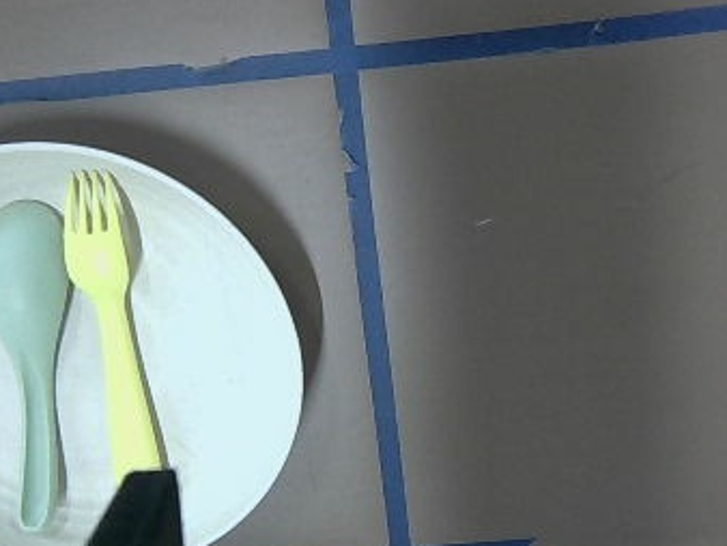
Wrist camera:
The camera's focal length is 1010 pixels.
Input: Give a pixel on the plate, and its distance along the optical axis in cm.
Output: (x=222, y=360), 44.4 cm
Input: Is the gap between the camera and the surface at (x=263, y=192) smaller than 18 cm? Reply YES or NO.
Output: NO
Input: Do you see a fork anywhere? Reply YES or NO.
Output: YES
